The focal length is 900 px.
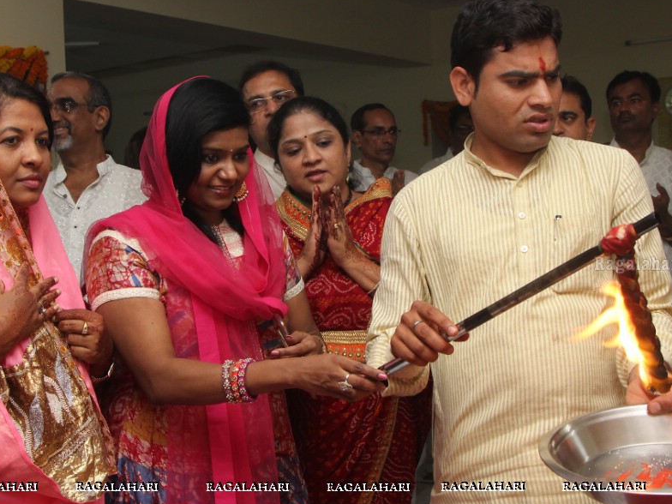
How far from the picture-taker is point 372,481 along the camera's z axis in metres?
2.91

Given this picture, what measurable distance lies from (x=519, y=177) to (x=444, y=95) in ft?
28.9

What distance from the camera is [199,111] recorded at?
7.52 ft

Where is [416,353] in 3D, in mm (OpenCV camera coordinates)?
(159, 202, 1797)

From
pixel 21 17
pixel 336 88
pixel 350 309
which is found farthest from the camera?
pixel 336 88

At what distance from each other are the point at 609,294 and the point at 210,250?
0.97m

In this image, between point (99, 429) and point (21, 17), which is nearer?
point (99, 429)

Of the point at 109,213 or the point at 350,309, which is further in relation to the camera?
the point at 109,213

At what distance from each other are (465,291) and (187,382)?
68 cm

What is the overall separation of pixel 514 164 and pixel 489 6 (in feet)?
1.21

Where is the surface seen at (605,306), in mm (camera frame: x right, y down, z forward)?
(601, 121, 2029)

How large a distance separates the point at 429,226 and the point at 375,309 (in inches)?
9.3

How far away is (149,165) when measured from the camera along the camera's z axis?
2356 mm

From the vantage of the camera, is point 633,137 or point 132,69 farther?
point 132,69

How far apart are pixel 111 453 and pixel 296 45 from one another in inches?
291

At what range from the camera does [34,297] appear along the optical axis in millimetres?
1987

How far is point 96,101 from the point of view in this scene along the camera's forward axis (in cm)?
407

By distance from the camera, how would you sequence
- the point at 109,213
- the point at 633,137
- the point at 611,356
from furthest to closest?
1. the point at 633,137
2. the point at 109,213
3. the point at 611,356

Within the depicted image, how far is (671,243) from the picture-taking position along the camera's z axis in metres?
4.13

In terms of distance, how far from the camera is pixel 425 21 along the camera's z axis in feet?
35.0

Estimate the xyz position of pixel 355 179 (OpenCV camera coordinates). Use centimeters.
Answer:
(8, -31, 382)

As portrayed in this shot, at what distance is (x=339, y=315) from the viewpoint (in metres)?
2.98

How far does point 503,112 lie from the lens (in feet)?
6.74
